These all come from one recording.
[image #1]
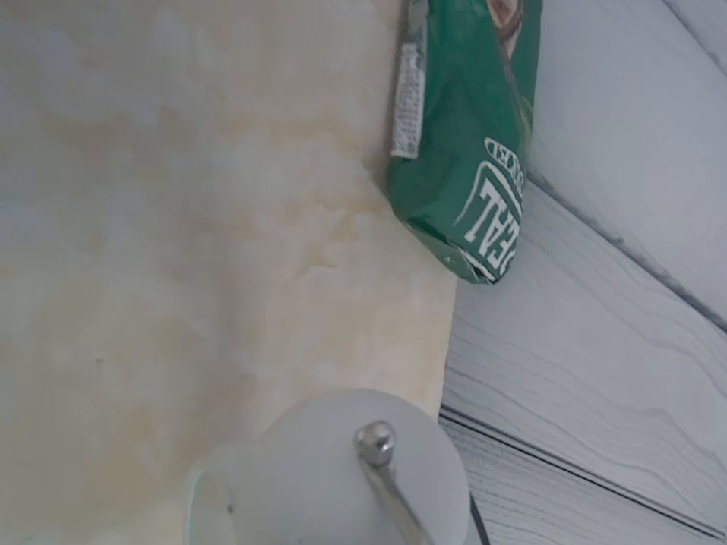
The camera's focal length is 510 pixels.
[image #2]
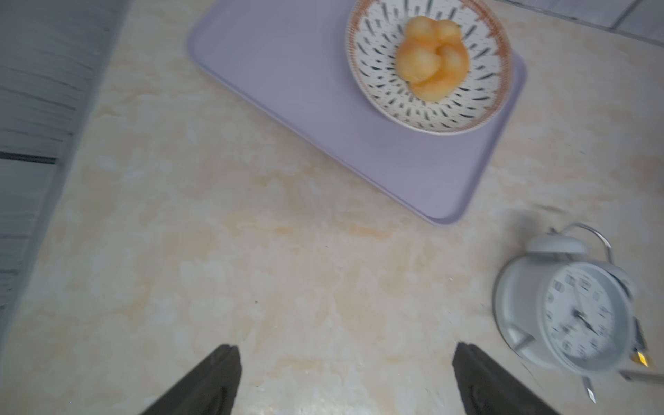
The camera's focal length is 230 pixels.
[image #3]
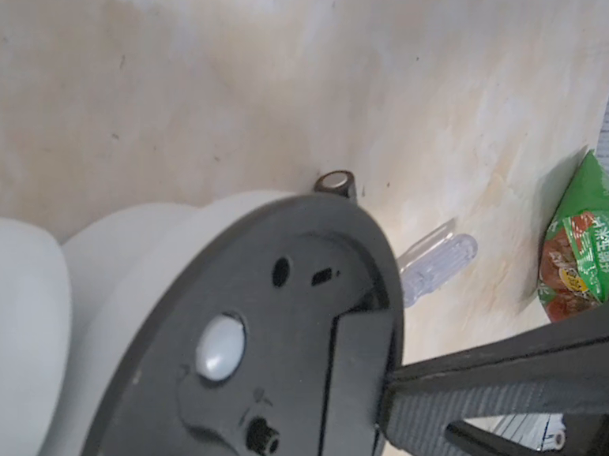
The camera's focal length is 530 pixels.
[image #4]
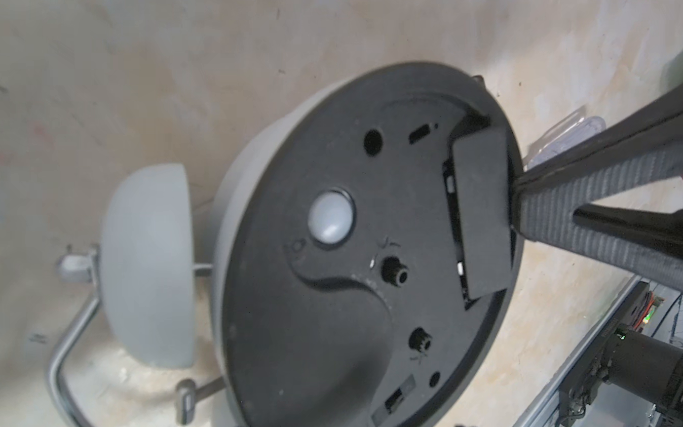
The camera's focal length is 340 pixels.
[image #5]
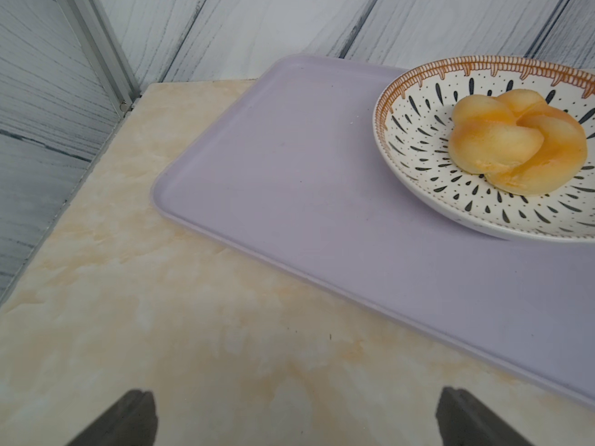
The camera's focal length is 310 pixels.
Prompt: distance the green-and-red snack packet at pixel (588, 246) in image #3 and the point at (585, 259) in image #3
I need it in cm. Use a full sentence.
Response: A straight line from the green-and-red snack packet at pixel (588, 246) in image #3 to the point at (585, 259) in image #3 would be 1.0 cm long.

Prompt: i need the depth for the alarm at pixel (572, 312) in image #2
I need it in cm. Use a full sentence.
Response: The alarm at pixel (572, 312) in image #2 has a depth from the camera of 23.1 cm.

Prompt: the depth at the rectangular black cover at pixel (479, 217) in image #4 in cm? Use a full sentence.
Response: The rectangular black cover at pixel (479, 217) in image #4 is at a depth of 10.5 cm.

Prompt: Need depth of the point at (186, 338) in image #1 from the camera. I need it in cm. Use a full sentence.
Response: The point at (186, 338) in image #1 lies at roughly 21.4 cm from the camera.

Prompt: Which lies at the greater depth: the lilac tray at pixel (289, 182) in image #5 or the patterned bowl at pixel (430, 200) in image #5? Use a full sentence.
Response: Of the lilac tray at pixel (289, 182) in image #5 and the patterned bowl at pixel (430, 200) in image #5, the camera is farther from the lilac tray.

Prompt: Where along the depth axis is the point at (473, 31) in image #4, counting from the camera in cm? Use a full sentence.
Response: The depth at the point at (473, 31) in image #4 is 16.6 cm.

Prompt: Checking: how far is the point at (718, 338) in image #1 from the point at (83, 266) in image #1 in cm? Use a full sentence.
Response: The 3D distance between the point at (718, 338) in image #1 and the point at (83, 266) in image #1 comes to 44.5 cm.

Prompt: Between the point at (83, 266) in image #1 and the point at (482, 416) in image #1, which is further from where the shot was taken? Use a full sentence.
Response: Between the point at (83, 266) in image #1 and the point at (482, 416) in image #1, the one that lies farther from the camera is the point at (482, 416) in image #1.

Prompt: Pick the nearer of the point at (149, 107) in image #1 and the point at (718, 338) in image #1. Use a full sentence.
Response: Comparing the point at (149, 107) in image #1 with the point at (718, 338) in image #1, the nearer to the camera is the point at (149, 107) in image #1.

